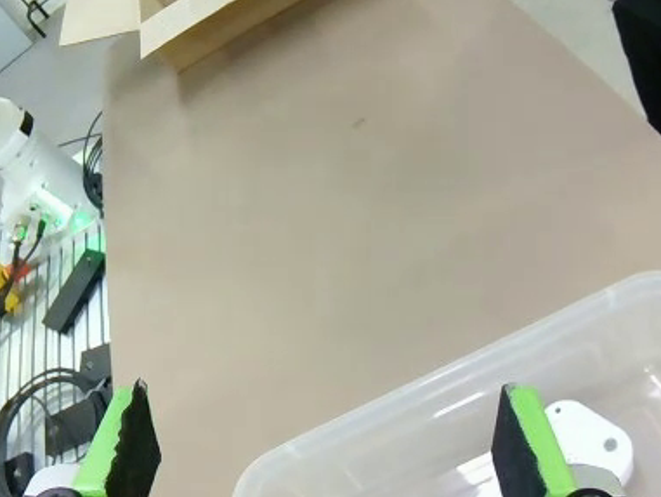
How far off is point (150, 331) from whoever took this picture in cm? Answer in a sentence.
Answer: That's 65.5 cm.
Determine the distance from point (323, 315) to point (464, 47). Use cm. Answer in a sentence.
Answer: The distance is about 35.9 cm.
Where along the depth axis is point (325, 127), counting from the camera in cm? Tell me briefly.
Answer: 71.9 cm, roughly.
Point (460, 37) closer than point (28, 278)?
Answer: Yep
Estimate depth: point (198, 209). Use cm. Answer in a sentence.
Answer: The camera is 73.4 cm from point (198, 209).
